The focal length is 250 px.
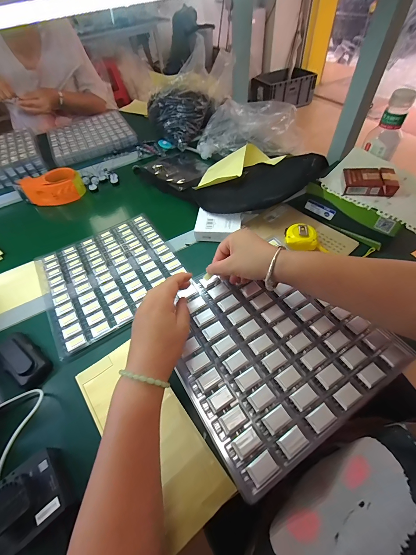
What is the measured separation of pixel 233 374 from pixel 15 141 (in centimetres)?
99.4

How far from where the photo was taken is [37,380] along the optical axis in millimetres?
406

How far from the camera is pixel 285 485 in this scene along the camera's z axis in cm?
35.2

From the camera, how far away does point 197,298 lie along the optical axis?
41.0 cm

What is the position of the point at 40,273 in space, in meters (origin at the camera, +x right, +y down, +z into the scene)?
(-0.347, -0.008, 0.516)

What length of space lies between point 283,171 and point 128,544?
606 millimetres

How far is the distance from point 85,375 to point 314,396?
33.3 centimetres

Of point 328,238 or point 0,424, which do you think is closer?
point 0,424

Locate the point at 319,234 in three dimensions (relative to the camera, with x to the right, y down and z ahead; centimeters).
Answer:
(23.7, -9.2, 52.8)

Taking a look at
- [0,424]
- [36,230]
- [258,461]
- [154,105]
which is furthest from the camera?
[154,105]

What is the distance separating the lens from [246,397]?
30.4 cm

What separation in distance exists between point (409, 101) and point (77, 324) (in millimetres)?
723

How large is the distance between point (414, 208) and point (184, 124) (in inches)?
25.82

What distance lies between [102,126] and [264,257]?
2.813 feet

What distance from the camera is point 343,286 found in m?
0.295

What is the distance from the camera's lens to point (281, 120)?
1.961 ft

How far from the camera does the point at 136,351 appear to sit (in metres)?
0.278

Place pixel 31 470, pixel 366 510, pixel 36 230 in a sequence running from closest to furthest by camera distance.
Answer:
pixel 366 510 < pixel 31 470 < pixel 36 230

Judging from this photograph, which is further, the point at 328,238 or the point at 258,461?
the point at 328,238

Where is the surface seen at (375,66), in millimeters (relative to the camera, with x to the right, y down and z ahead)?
(315, -394, 467)

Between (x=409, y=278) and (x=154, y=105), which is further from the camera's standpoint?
(x=154, y=105)

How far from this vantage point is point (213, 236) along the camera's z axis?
1.749 ft

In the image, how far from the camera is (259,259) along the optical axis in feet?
1.060
